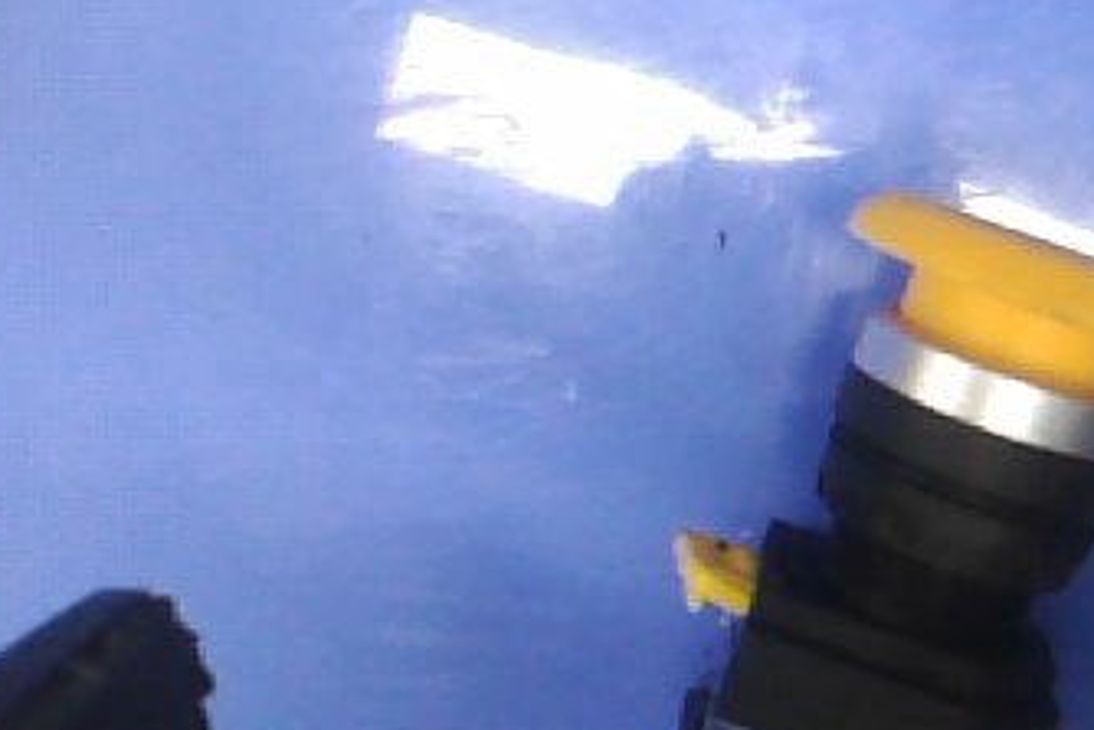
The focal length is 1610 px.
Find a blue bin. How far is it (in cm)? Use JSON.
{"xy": [283, 391], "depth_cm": 18.5}
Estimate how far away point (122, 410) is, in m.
0.19
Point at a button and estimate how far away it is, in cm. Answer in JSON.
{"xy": [922, 613], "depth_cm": 16.5}
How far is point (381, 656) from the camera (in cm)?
18.8
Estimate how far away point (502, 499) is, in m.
0.18
